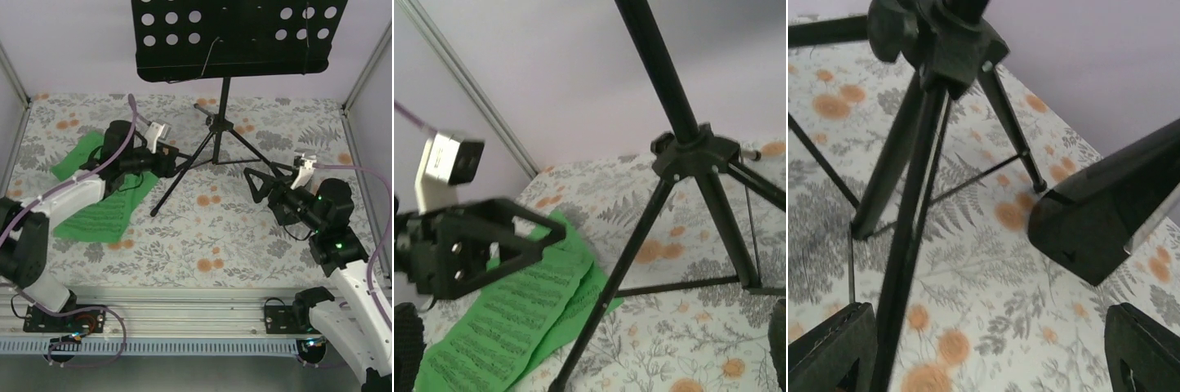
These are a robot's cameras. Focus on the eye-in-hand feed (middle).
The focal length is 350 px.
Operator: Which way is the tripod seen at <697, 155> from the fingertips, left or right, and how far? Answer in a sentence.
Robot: I need to move sideways to line up with the tripod seen at <697, 155>, and the move is 7.4 cm to the right.
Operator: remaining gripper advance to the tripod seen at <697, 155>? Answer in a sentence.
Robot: Looking down the gripper's axis, the fingertips are behind the tripod seen at <697, 155> by 18.8 cm.
